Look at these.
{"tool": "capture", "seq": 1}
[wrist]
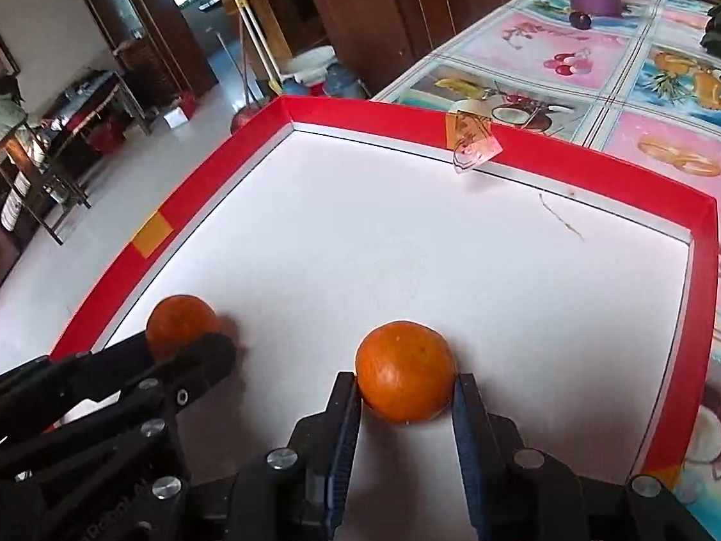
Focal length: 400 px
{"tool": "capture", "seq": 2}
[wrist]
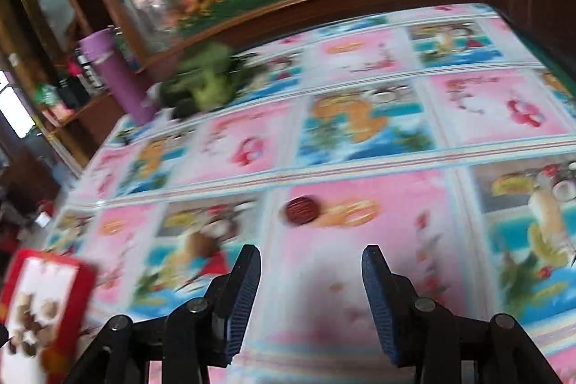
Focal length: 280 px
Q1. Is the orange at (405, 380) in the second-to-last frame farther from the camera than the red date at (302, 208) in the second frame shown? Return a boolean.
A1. False

